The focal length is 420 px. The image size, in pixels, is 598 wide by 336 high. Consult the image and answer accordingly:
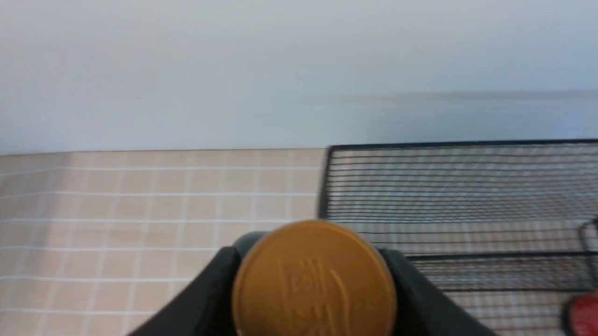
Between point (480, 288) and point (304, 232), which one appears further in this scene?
point (480, 288)

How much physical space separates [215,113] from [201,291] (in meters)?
0.46

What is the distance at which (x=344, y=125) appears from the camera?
56.1 centimetres

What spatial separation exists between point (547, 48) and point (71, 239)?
2.019 ft

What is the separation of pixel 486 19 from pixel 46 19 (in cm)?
38.8

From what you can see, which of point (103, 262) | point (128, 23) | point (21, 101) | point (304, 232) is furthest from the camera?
point (103, 262)

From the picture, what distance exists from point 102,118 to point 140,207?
13.6 cm

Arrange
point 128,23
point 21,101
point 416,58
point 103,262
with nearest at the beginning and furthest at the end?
point 128,23, point 416,58, point 21,101, point 103,262

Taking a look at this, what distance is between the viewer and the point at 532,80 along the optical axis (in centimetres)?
46.2

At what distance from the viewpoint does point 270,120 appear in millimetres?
551

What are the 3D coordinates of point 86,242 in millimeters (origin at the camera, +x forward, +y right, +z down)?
(576, -291, 95)

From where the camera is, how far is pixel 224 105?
51.7 cm

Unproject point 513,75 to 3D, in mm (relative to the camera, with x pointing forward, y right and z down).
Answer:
(453, 227, -105)

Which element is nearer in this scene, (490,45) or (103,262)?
(490,45)

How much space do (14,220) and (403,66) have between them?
556 millimetres

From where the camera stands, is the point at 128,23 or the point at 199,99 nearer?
the point at 128,23

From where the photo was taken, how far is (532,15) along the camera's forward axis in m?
0.38

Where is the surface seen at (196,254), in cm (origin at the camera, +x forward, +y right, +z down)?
(56.6, -13.9, 10.9)

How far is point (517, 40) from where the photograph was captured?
1.331 feet

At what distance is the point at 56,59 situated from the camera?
417mm

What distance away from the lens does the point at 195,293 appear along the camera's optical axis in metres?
0.09

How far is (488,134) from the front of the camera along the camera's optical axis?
0.58 m

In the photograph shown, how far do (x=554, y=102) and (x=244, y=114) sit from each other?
0.38m
